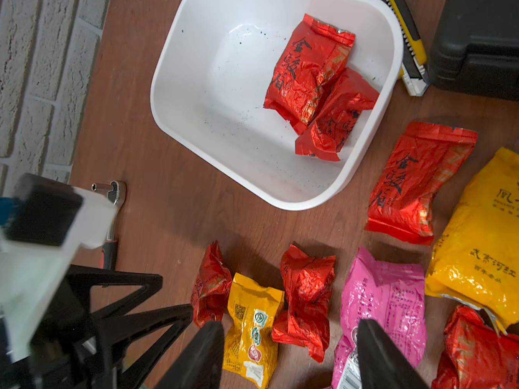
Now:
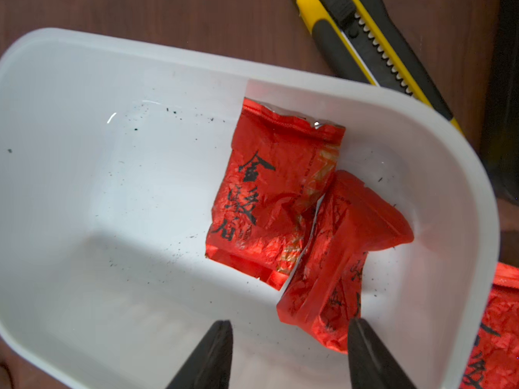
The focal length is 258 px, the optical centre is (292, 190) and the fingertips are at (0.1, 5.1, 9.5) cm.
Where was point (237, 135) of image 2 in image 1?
[296, 29]
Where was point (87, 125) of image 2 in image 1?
[218, 31]
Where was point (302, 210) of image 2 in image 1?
[322, 81]
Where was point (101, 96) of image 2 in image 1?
[229, 16]
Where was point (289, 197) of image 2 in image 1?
[316, 68]
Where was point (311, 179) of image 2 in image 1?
[330, 61]
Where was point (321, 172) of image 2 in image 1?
[337, 59]
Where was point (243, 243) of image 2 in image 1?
[286, 92]
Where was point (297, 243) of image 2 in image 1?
[315, 101]
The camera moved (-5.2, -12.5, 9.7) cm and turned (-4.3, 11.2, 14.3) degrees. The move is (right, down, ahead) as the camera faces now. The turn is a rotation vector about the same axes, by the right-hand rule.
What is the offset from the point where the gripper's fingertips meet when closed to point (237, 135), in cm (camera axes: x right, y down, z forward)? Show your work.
Same point in image 1: (296, 29)
Lens distortion: small, but non-square pixels can throw off triangulation
Depth ≈ 13.8 cm
Right of the camera ≈ -2.9 cm
Down from the camera ≈ -2.7 cm
From the fingertips = (right, down, depth) - fingertips = (-2.9, -2.7, 13.8) - (0.1, 5.1, 9.5) = (-3.0, -7.8, 4.3) cm
Would the fingertips close on that exact spot? no
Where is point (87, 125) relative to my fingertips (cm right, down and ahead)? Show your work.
Same point in image 1: (218, 31)
Lens distortion: small, but non-square pixels can throw off triangulation
Depth ≈ 17.8 cm
Right of the camera ≈ -14.1 cm
Down from the camera ≈ -4.2 cm
From the fingertips = (right, down, depth) - fingertips = (-14.1, -4.2, 17.8) - (0.1, 5.1, 9.5) = (-14.2, -9.3, 8.3) cm
Would the fingertips close on that exact spot? no
